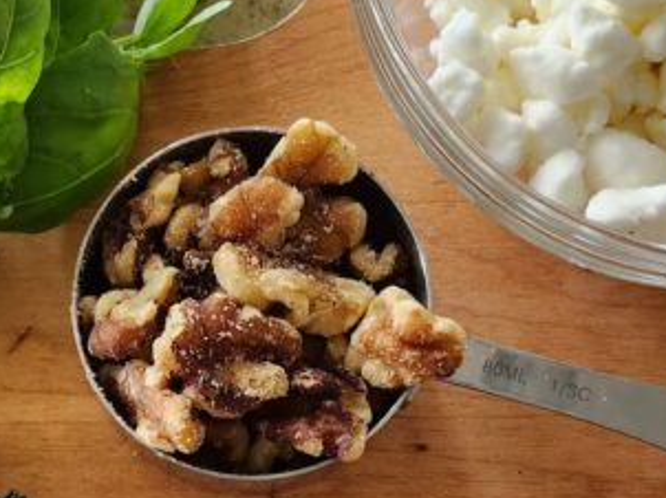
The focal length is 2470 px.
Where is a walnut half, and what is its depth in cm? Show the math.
Location: (292, 289)
Endpoints: (212, 258), (364, 311)
Apparent span = √((364 - 212)² + (311 - 258)²) = 161 px
True span ≈ 2.8 cm
Distance from the camera = focal length × true span / apparent span = 2470 × 2.8 / 161 = 43.0 cm
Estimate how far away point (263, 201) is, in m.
0.437
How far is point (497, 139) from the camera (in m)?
0.443
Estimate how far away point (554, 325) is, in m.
0.467
